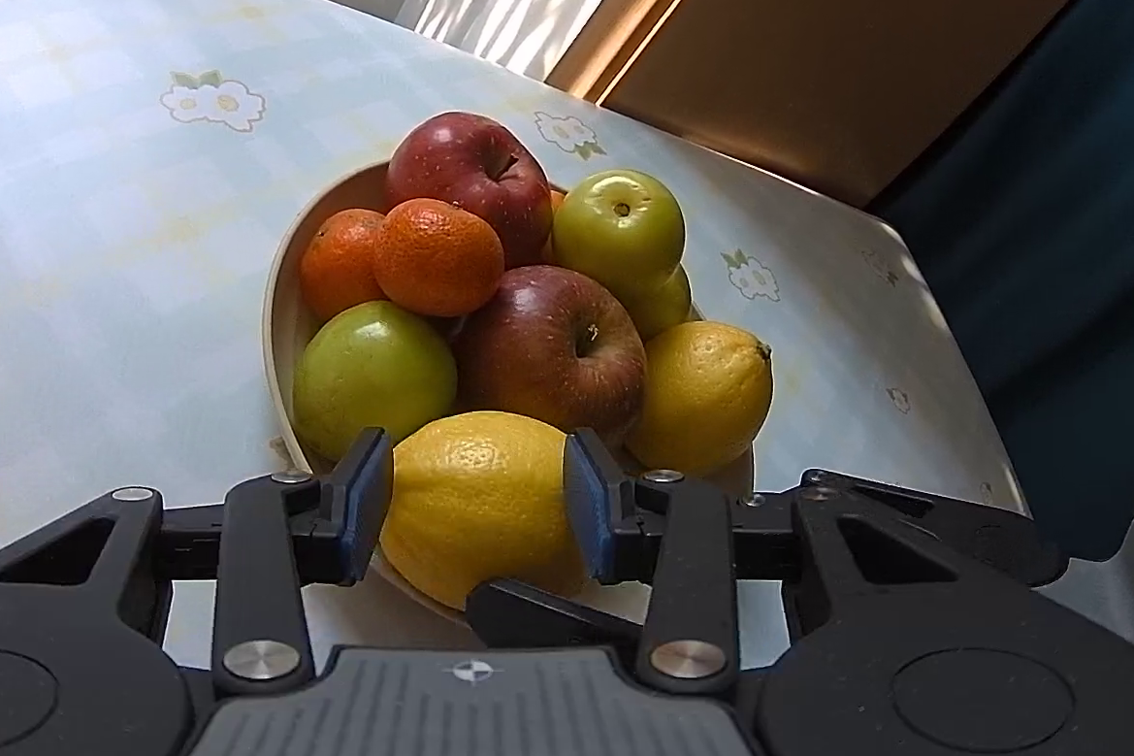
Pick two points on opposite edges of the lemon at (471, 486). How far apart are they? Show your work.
True size ≈ 3.9 cm
Edge pixels: (461, 414), (485, 580)
Apparent size = √((485 − 461)² + (580 − 414)²) = 168 px
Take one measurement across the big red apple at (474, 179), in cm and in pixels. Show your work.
True size ≈ 5.7 cm
Edge pixels: (400, 143), (551, 217)
Apparent size = √((551 − 400)² + (217 − 143)²) = 168 px
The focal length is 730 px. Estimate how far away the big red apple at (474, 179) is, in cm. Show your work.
Distance from the camera = focal length × true size ÷ apparent size = 730 × 5.7 ÷ 168 = 24.8 cm
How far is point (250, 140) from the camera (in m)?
0.28
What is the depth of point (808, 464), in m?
0.33
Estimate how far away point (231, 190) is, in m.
0.26
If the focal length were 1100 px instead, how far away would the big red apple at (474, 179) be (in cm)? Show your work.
Distance from the camera = focal length × true size ÷ apparent size = 1100 × 5.7 ÷ 168 = 37.3 cm
